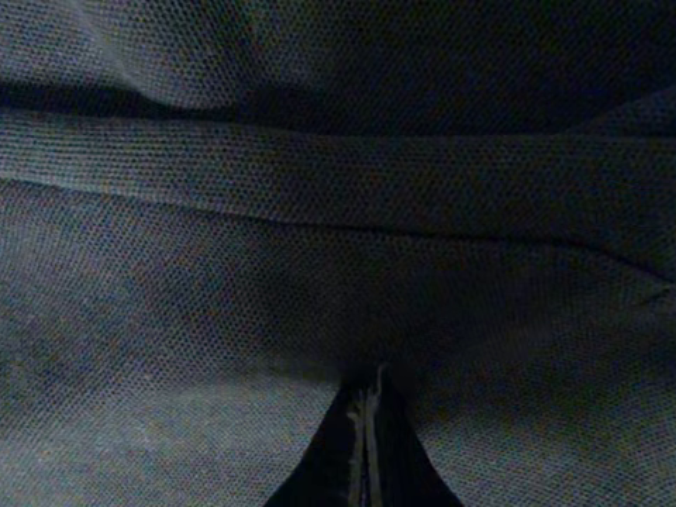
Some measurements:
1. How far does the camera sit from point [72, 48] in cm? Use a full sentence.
The photo places point [72, 48] at a depth of 7.8 centimetres.
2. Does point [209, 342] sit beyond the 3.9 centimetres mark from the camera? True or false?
True
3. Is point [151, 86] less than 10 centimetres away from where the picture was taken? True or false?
True
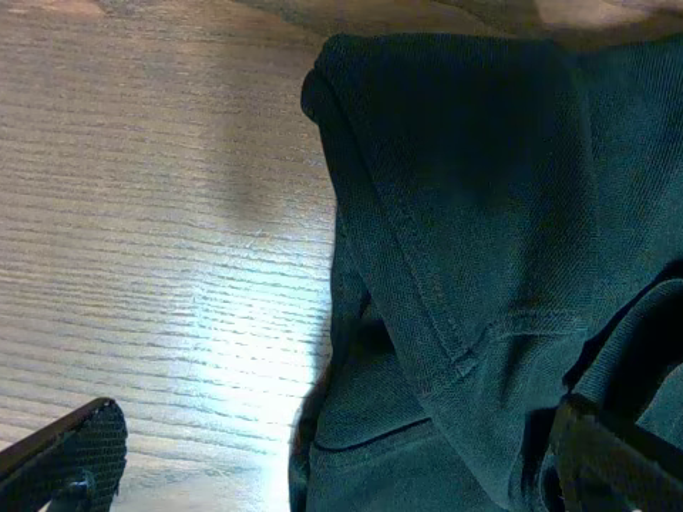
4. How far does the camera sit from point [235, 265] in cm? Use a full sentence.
The photo places point [235, 265] at a depth of 18.4 centimetres.
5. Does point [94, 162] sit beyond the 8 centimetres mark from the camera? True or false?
True
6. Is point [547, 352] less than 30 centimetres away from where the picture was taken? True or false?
True
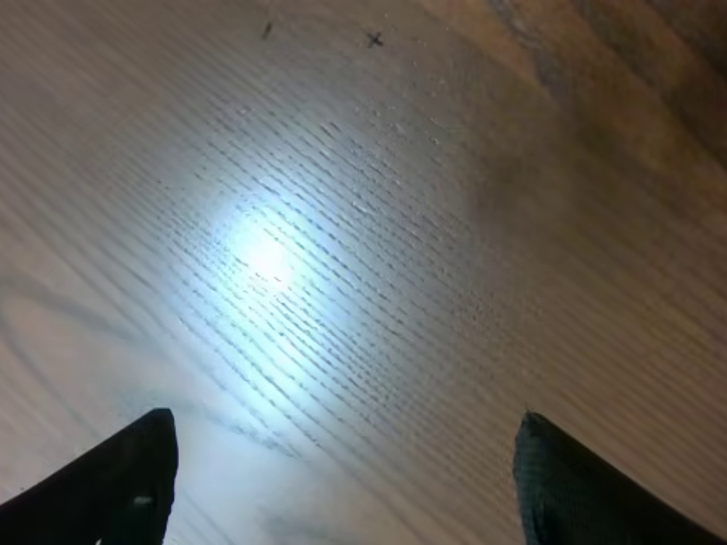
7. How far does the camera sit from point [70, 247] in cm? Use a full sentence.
The photo places point [70, 247] at a depth of 21.6 centimetres.
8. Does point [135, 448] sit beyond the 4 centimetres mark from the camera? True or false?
True
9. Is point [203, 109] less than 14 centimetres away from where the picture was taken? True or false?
False
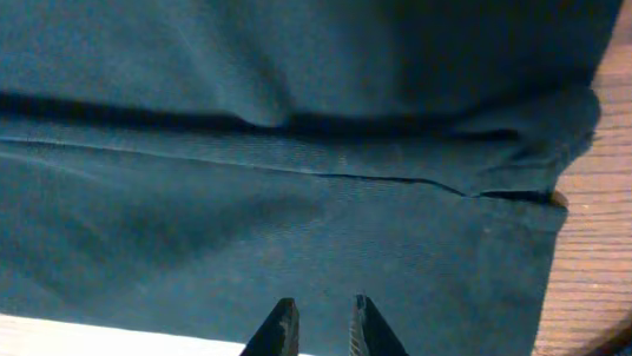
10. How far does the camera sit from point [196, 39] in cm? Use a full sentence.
The photo places point [196, 39] at a depth of 14.1 centimetres.
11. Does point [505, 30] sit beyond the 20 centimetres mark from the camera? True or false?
False
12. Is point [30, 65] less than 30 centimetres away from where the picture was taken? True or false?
True
